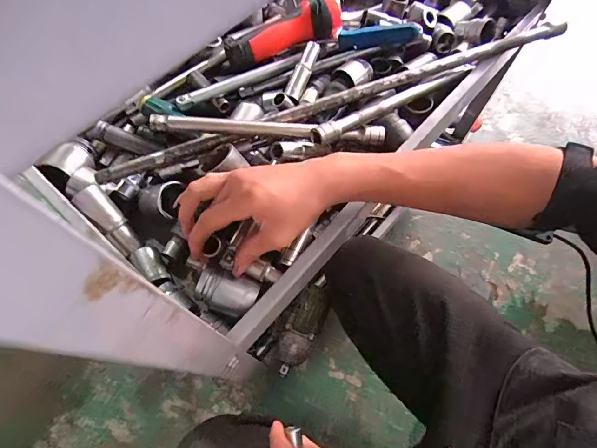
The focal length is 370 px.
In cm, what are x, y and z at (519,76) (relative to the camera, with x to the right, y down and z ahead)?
(64.5, -43.2, 108.0)

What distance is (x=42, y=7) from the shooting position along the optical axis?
604 mm

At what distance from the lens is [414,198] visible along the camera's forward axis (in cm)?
33.4

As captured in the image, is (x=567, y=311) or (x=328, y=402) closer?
(x=328, y=402)

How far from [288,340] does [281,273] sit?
268mm

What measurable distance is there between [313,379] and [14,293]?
692mm

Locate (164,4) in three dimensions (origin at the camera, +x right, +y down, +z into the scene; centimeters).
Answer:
(-21.0, -34.3, 57.7)

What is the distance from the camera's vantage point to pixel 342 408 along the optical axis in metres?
0.71

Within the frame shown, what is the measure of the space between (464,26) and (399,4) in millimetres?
101

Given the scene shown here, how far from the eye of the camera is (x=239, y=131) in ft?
1.30

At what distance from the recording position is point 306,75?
458 millimetres

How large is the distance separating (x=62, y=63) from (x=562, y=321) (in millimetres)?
1136

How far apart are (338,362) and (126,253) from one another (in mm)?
514

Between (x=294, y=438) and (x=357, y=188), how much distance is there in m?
0.26

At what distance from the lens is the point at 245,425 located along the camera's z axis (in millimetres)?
458

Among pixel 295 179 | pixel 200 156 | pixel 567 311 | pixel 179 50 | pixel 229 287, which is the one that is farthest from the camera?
pixel 567 311

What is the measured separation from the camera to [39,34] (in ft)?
2.09

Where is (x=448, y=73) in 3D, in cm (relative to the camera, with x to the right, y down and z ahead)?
(18.7, -18.7, 46.0)

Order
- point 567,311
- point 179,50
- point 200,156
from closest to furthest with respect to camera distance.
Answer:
1. point 200,156
2. point 179,50
3. point 567,311

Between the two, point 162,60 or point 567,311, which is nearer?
point 162,60

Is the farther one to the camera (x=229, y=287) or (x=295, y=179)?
(x=229, y=287)

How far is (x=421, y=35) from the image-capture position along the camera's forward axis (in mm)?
486

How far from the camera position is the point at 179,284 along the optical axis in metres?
0.39
